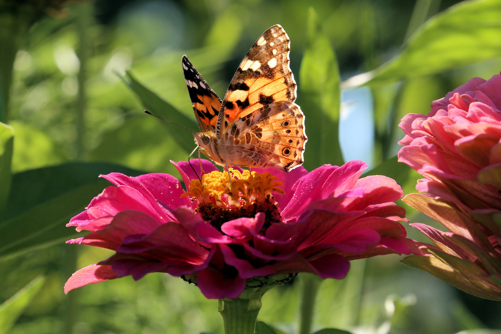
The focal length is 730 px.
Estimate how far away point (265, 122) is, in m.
0.182
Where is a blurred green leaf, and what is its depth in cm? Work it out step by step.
Position in the image: (320, 97)
Edges: (311, 7), (323, 164)
Size in the image = √((323 - 311)² + (164 - 7)²) = 157 px
Physical size ≈ 4.0 cm
Distance from the camera = focal length × physical size / size in the image = 730 × 4.0 / 157 = 18.6 cm
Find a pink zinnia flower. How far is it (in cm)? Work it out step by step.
Position in the image: (240, 224)
Edges: (69, 242), (403, 217)
Size in the image = √((403 - 69)² + (242 - 217)²) = 335 px
Physical size ≈ 6.5 cm
Distance from the camera = focal length × physical size / size in the image = 730 × 6.5 / 335 = 14.2 cm
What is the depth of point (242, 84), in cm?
17.8
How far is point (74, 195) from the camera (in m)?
0.179
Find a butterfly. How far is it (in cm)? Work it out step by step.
Position in the image: (252, 109)
Edges: (245, 165), (267, 29)
Size in the image = √((267 - 245)² + (165 - 29)²) = 138 px
Physical size ≈ 3.4 cm
Distance from the camera = focal length × physical size / size in the image = 730 × 3.4 / 138 = 18.0 cm
